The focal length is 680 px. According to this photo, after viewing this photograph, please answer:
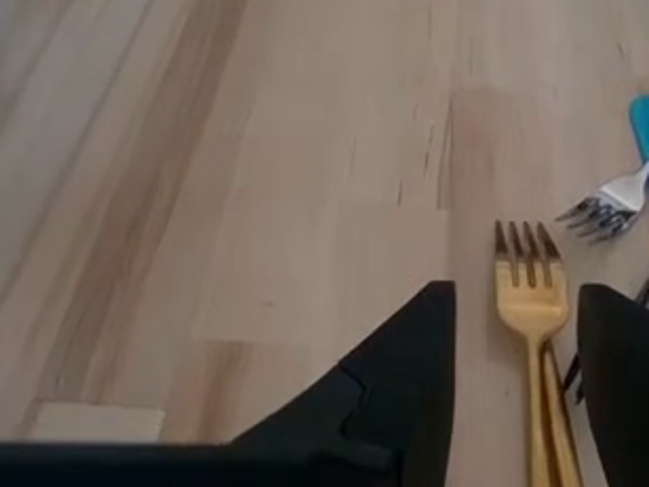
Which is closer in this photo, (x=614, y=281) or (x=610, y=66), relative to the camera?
(x=614, y=281)

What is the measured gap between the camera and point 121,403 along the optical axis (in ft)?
0.829

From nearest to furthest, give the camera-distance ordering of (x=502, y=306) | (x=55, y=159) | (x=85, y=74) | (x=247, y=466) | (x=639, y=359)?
(x=247, y=466) → (x=639, y=359) → (x=502, y=306) → (x=55, y=159) → (x=85, y=74)

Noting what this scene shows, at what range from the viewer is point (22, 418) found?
0.832 feet

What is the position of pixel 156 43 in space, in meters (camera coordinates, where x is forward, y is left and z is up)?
(0.355, 0.081, 0.100)

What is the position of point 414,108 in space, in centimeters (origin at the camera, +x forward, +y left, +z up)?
(31.8, -4.3, 6.4)

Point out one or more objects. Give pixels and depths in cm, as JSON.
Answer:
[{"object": "gold fork", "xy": [536, 329], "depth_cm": 23.7}]

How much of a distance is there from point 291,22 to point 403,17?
5.8 centimetres

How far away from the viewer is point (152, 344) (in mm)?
264

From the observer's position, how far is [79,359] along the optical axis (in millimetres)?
264

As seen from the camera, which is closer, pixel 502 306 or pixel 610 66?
pixel 502 306

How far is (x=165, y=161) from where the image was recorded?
12.26 inches

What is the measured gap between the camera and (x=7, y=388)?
0.260 m

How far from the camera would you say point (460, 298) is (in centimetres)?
26.0

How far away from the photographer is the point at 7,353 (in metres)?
0.268

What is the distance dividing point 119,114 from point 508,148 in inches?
6.96

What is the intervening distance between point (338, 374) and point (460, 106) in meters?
0.261

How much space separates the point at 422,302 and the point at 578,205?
20.7 centimetres
